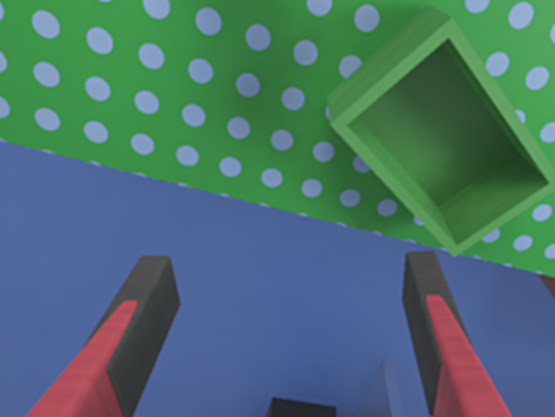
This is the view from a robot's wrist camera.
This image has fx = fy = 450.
- the spot at pixel (539, 263) observed depth: 437 mm
- farther from viewpoint the bin located at (441, 133) vs the spot at pixel (542, 338): the spot at pixel (542, 338)
- the spot at pixel (496, 95) distance from lens: 291 mm
- estimated depth of the spot at pixel (157, 186): 1254 mm
- the spot at pixel (111, 94) compared to the spot at pixel (372, 78), nearer: the spot at pixel (372, 78)
- the spot at pixel (144, 80) z distance from camera: 375 mm
